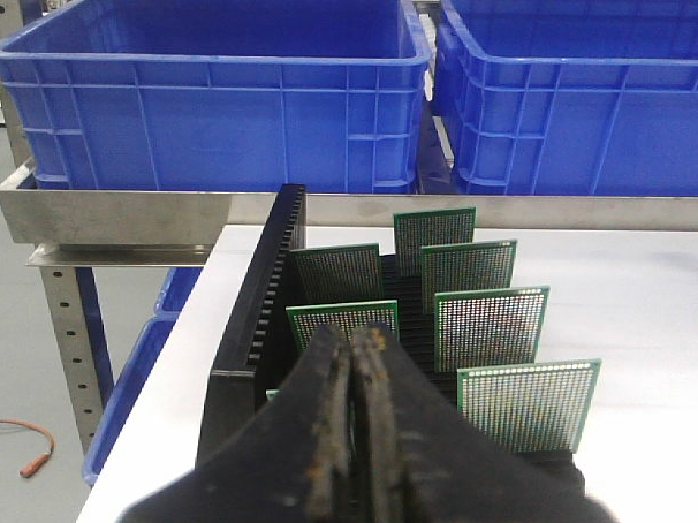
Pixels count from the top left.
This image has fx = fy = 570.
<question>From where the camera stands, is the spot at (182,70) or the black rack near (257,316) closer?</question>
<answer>the black rack near (257,316)</answer>
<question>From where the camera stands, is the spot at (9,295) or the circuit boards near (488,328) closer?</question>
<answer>the circuit boards near (488,328)</answer>
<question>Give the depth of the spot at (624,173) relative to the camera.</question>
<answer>60 centimeters</answer>
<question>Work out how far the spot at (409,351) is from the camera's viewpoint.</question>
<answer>38 centimeters</answer>
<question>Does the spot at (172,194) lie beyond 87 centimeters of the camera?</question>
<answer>nope</answer>
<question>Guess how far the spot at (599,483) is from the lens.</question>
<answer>33 centimeters</answer>
